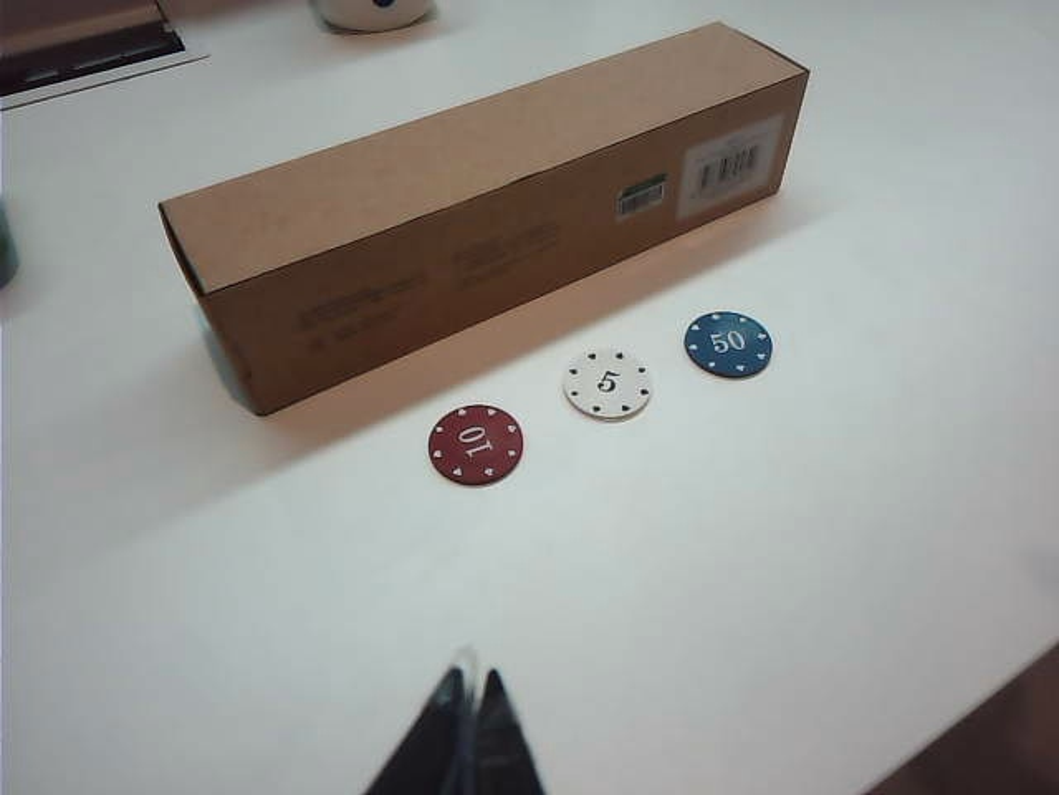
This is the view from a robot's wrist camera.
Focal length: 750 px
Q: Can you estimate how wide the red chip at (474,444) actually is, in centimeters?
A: ~3.8 cm
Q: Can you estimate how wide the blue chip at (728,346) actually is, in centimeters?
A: ~3.9 cm
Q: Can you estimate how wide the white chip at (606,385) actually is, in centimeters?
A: ~3.7 cm
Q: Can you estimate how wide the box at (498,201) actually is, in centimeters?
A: ~9.0 cm
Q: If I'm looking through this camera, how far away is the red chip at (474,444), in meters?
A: ~0.300 m
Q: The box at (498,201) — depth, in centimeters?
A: ~30.5 cm
